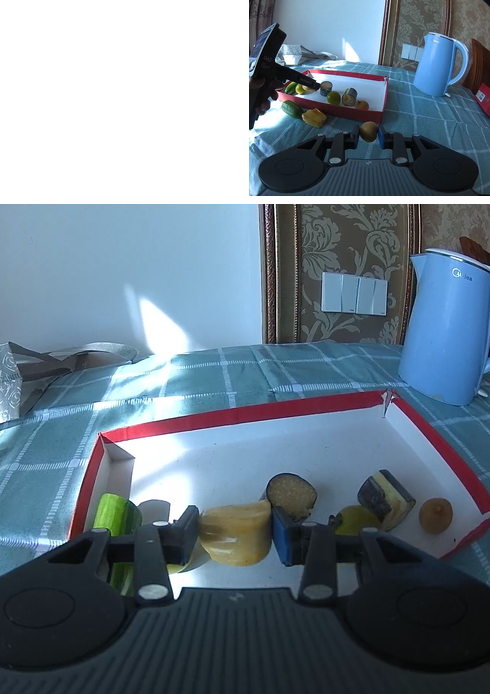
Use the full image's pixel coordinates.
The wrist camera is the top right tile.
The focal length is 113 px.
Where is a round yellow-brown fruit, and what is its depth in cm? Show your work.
Pixel: (368, 131)
Opposite edges: (366, 142), (370, 121)
Span in the image = √((370 - 366)² + (142 - 121)²) = 21 px
Actual span ≈ 2.6 cm
Depth = focal length · actual span / span in the image = 113 · 2.6 / 21 = 14.0 cm
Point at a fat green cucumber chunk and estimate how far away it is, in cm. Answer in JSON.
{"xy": [291, 109], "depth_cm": 20.9}
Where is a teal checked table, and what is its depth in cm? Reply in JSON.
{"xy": [422, 120], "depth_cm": 25.6}
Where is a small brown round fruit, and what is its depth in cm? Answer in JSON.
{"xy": [362, 104], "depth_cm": 24.6}
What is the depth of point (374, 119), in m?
0.228
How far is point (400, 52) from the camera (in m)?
0.615
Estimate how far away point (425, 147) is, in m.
0.075
